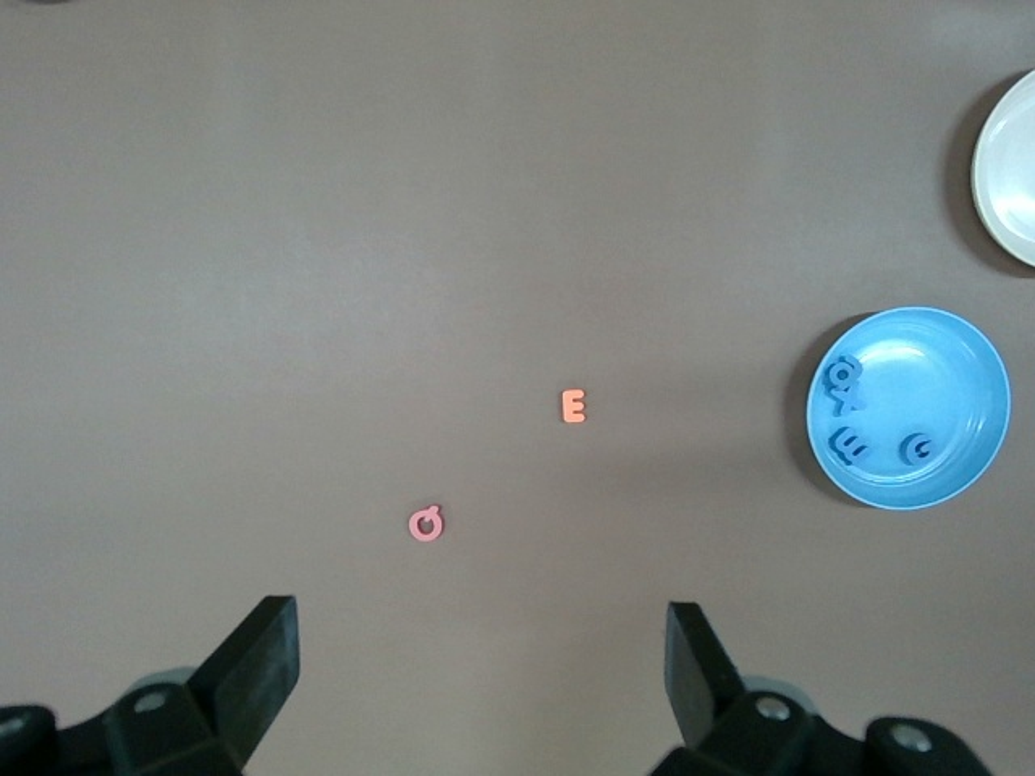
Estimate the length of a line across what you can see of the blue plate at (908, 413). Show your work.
Physical size: about 19.7 cm
Opposite edges: (908, 307), (908, 508)
Apparent size = 508 - 307 = 201 px
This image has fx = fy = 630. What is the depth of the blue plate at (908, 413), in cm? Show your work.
Depth = focal length * physical size / apparent size = 630 * 19.7 / 201 = 61.7 cm
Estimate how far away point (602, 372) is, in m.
0.62
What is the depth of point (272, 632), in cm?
13.6
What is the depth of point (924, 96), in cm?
60.0
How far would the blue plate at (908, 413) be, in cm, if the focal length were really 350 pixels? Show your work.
Depth = focal length * physical size / apparent size = 350 * 19.7 / 201 = 34.3 cm
